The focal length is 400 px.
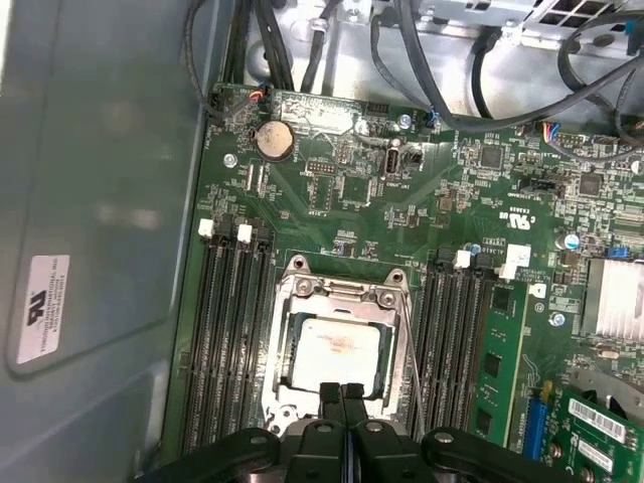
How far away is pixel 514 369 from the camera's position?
190 millimetres

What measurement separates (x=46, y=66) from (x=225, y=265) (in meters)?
0.134

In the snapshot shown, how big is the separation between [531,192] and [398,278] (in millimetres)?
90

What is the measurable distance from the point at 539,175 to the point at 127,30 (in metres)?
0.214

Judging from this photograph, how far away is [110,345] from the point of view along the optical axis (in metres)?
0.156

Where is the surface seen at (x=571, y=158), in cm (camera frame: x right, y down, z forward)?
(14.3, -5.0, 22.5)

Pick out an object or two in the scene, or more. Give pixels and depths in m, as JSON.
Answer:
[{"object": "cpu cover", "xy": [336, 290], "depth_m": 0.218}, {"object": "thin lever", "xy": [416, 377], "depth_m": 0.221}, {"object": "motherboard", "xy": [343, 190], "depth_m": 0.225}]

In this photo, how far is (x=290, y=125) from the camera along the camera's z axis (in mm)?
226

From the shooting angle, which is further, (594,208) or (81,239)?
(594,208)

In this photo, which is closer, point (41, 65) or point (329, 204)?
point (41, 65)

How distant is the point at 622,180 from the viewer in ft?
0.738

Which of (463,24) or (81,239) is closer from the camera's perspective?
(81,239)

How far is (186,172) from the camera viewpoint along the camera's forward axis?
21.4cm

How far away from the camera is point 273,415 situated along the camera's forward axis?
0.724 feet

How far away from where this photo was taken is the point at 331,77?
240 mm

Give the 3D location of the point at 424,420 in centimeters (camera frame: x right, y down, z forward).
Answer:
(5.8, 9.6, 21.9)

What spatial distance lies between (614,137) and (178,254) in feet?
0.831

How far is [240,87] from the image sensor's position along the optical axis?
226 mm
